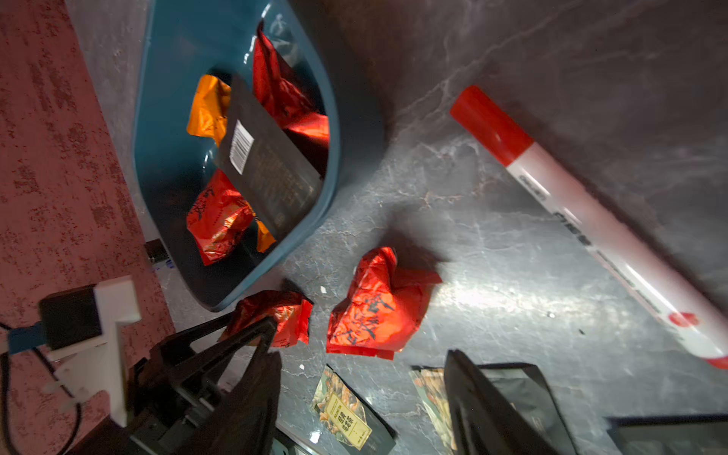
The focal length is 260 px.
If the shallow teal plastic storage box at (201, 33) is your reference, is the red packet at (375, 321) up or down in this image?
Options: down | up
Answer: down
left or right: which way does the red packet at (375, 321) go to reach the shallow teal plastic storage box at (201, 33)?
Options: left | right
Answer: left
